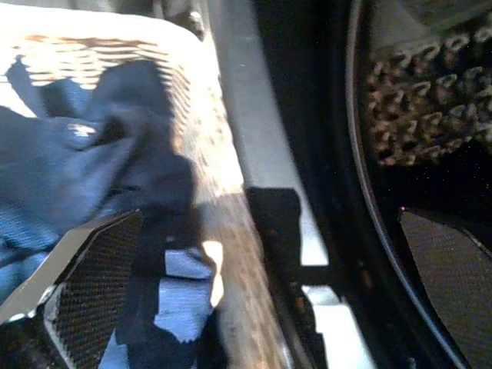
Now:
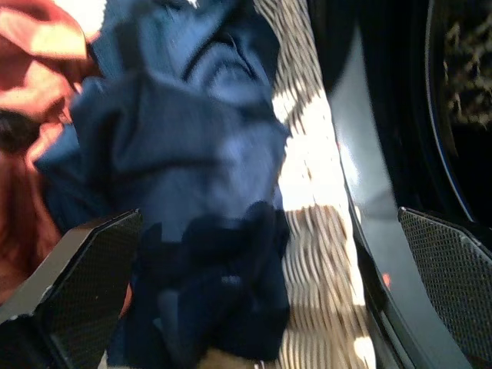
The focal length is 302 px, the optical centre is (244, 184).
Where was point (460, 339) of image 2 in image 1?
on the gripper
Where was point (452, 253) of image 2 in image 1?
on the gripper
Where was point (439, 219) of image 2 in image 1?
on the gripper
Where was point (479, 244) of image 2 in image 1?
on the gripper
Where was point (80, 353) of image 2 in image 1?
on the gripper
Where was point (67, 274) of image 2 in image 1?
on the gripper
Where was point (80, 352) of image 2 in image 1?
on the gripper
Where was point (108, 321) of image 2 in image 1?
on the gripper
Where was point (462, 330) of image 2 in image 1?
on the gripper
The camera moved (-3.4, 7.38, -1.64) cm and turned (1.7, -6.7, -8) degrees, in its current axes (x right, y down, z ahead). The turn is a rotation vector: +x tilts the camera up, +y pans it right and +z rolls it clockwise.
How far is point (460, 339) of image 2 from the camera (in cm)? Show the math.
Same point in image 1: it moves with the camera, so can't triangulate
Depth by eye ≈ 7.8 cm
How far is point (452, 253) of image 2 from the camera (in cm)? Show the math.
Same point in image 1: it moves with the camera, so can't triangulate
Depth by eye ≈ 8.1 cm
